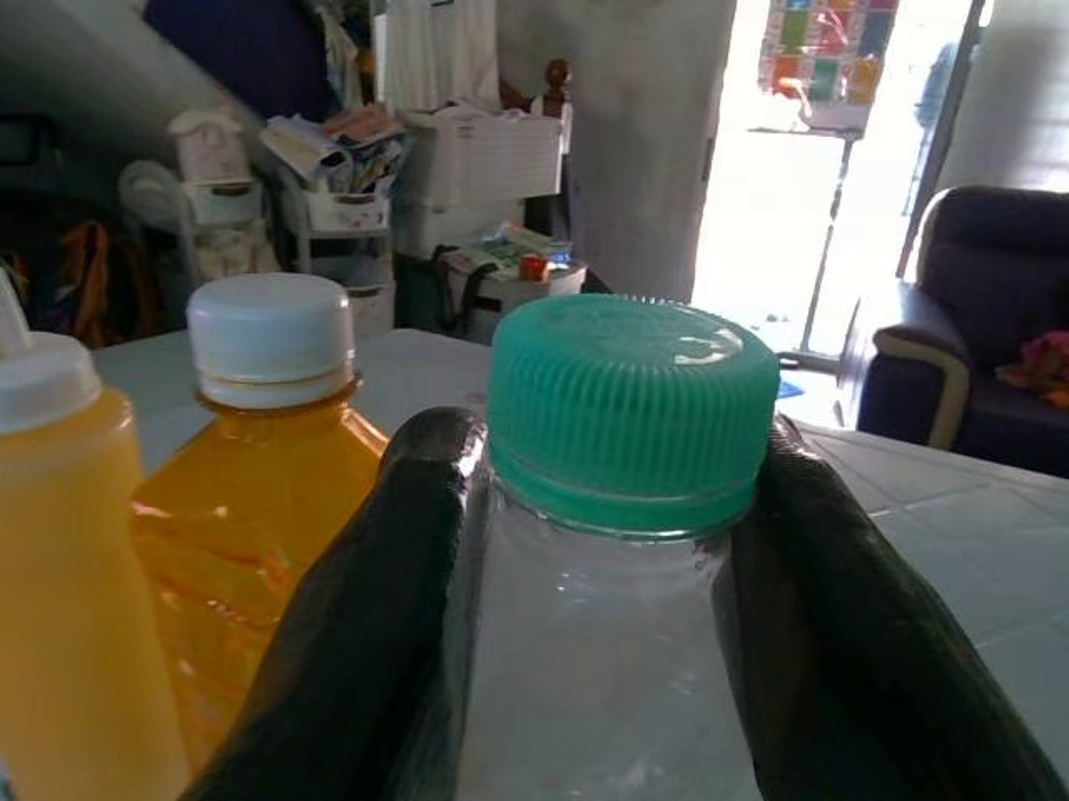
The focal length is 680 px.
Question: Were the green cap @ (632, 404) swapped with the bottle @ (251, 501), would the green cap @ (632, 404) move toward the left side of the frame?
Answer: yes

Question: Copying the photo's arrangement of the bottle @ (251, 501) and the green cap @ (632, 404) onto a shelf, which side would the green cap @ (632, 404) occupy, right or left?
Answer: right

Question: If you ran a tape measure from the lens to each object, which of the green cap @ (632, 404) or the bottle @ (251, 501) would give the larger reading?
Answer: the bottle

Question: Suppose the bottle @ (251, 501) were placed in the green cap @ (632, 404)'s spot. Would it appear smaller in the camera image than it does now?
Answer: no

